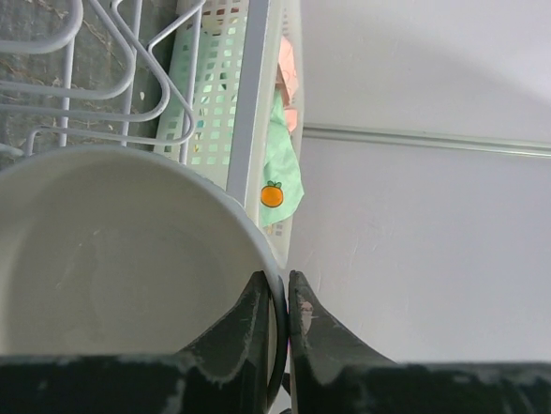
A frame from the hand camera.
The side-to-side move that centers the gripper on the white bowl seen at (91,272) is 75 mm left.
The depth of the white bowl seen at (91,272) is 161 mm.
